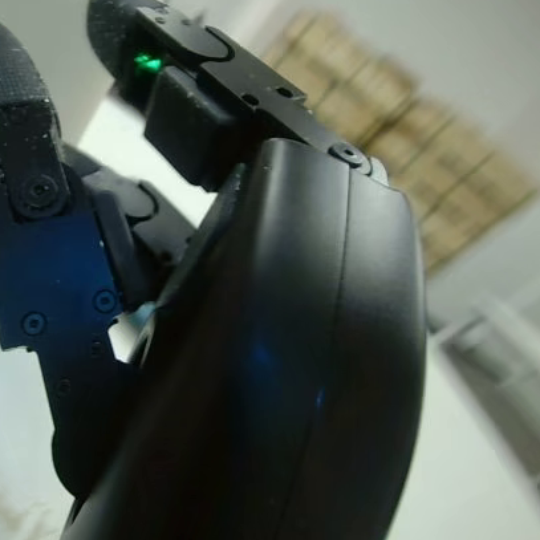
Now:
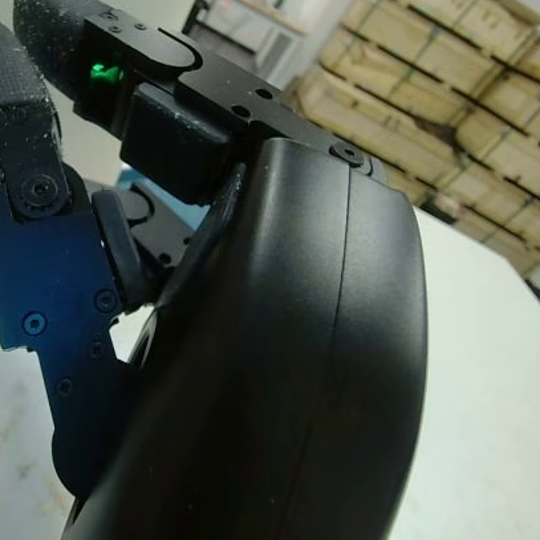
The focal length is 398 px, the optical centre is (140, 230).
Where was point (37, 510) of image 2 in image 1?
out of view
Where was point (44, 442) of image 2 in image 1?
out of view
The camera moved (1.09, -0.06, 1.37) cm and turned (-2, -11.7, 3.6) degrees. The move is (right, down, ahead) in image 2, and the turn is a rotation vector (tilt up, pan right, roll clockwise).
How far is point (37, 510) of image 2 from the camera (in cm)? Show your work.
Same point in image 1: out of view, so can't triangulate
Estimated depth ≈ 14.1 cm
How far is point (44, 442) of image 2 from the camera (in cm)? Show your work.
Same point in image 1: out of view, so can't triangulate
Estimated depth ≈ 15.8 cm
